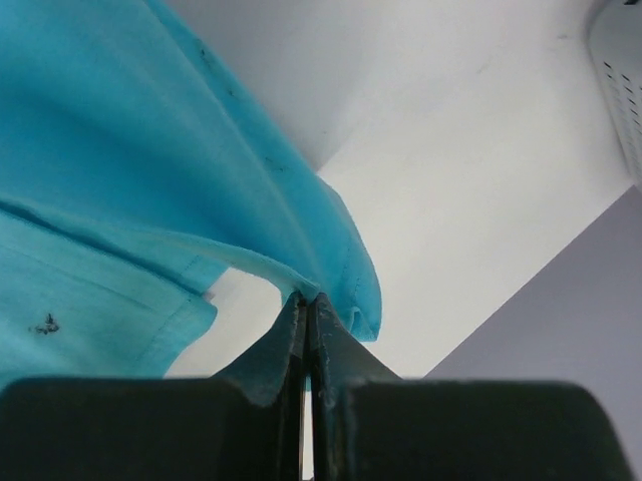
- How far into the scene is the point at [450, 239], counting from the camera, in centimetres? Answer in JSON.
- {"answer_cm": 30.9}
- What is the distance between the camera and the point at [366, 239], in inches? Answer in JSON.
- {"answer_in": 10.6}
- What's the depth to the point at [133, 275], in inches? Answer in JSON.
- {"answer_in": 8.2}
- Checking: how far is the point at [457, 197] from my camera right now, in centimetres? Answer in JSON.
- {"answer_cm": 28.5}
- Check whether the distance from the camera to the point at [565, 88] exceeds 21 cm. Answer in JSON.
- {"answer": true}
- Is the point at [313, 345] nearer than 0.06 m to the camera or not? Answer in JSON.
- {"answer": false}
